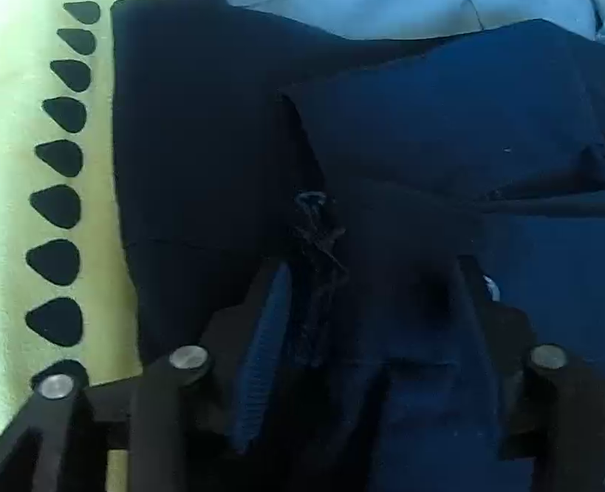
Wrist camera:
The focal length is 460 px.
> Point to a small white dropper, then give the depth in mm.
I can't spot any small white dropper.
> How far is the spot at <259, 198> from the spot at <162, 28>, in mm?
75 millimetres
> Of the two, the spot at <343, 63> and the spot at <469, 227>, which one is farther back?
The spot at <343, 63>
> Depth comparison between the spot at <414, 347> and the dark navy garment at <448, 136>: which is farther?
The dark navy garment at <448, 136>
